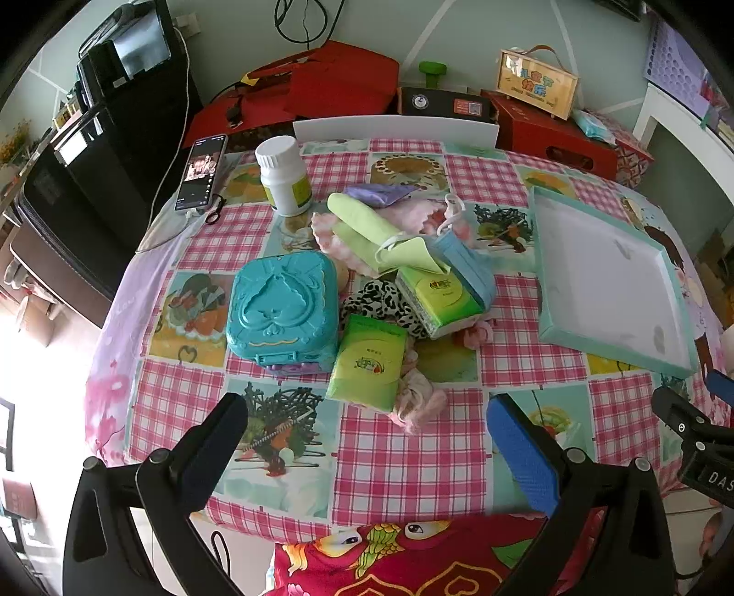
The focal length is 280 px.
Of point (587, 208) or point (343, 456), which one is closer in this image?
point (343, 456)

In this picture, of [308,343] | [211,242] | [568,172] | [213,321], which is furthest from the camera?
[568,172]

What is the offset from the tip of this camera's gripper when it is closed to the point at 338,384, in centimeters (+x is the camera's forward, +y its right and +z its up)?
(5.4, -1.8, -1.2)

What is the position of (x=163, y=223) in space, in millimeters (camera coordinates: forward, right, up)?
(371, -345, 156)

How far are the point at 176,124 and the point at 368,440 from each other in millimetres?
764

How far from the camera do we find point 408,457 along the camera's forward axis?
20.5cm

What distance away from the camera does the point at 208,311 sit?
0.28 m

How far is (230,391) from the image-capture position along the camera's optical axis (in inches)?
9.61

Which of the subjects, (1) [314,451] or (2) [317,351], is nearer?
(2) [317,351]

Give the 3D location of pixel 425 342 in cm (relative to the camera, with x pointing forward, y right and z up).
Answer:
(25.4, 5.5, -2.5)

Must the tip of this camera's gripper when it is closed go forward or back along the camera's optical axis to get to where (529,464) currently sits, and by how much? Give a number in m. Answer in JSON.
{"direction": "back", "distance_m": 0.062}

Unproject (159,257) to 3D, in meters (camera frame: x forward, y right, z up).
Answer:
(0.334, -0.310, 0.087)

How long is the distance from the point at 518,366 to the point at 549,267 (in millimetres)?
136

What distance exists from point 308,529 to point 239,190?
0.46 metres

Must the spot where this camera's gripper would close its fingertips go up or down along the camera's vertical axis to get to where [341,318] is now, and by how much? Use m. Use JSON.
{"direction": "up", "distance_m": 0.032}

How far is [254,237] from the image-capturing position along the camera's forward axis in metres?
0.34

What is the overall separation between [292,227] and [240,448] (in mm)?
265

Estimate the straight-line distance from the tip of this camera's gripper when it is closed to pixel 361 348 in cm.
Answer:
6.7

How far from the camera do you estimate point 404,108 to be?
412mm

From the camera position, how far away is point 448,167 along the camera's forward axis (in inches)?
15.06

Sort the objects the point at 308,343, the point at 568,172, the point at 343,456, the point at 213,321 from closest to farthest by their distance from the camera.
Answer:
the point at 308,343 < the point at 343,456 < the point at 213,321 < the point at 568,172

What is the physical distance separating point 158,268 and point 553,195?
0.58 m

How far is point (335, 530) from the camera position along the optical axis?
176 millimetres

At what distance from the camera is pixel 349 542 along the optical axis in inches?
6.26

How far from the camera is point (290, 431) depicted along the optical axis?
0.22 meters

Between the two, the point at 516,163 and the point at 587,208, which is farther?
the point at 516,163

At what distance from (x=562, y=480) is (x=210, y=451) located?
0.341 ft
